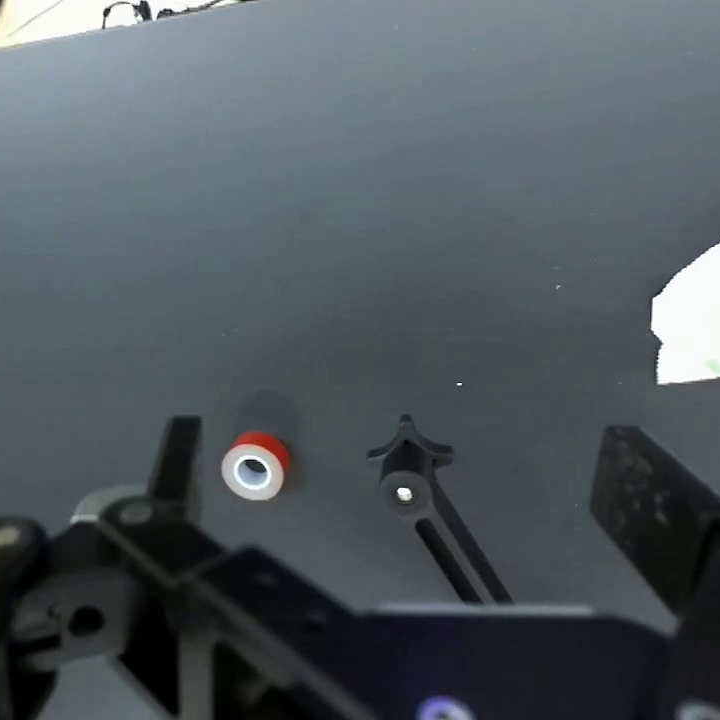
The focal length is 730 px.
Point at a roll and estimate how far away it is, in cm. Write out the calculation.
Location: (255, 461)
Endpoints: (240, 496), (270, 435)
Size in pixels = √((270 - 240)² + (496 - 435)²) = 68 px
Physical size ≈ 5.8 cm
Depth = focal length × physical size / size in pixels = 730 × 5.8 / 68 = 62.3 cm
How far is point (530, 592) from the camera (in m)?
0.609
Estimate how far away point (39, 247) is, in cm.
60.2
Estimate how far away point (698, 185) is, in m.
0.472
